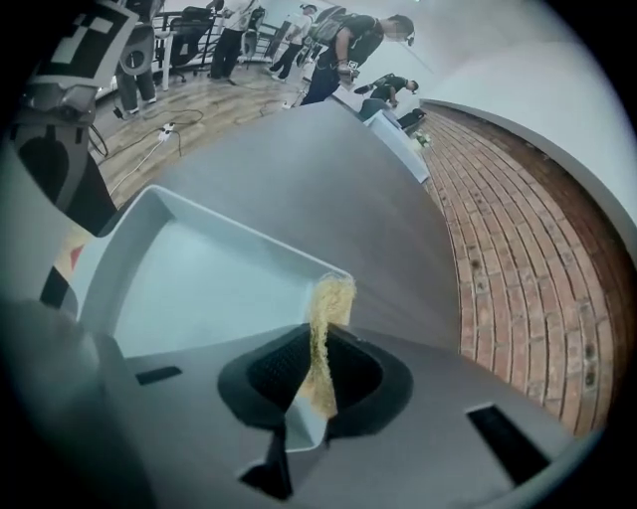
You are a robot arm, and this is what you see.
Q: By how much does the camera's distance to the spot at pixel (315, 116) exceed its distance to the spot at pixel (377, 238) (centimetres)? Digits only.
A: 5.8
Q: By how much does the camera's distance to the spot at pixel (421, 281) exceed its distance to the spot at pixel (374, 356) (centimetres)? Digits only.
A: 23.1
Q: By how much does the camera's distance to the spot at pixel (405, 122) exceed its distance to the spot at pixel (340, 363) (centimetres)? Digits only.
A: 166.3
